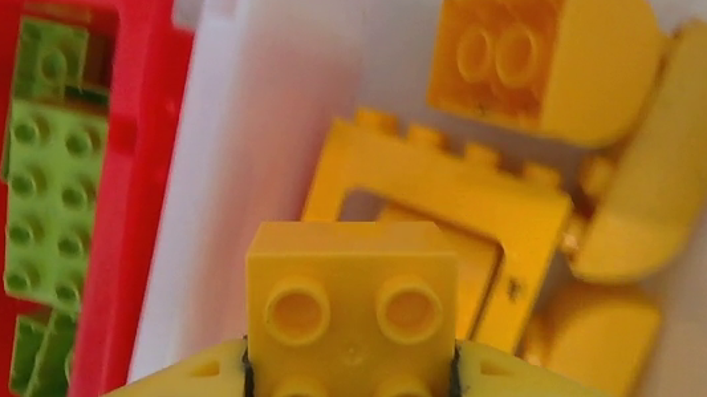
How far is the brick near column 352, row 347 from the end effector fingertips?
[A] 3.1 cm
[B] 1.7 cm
[B] 1.7 cm

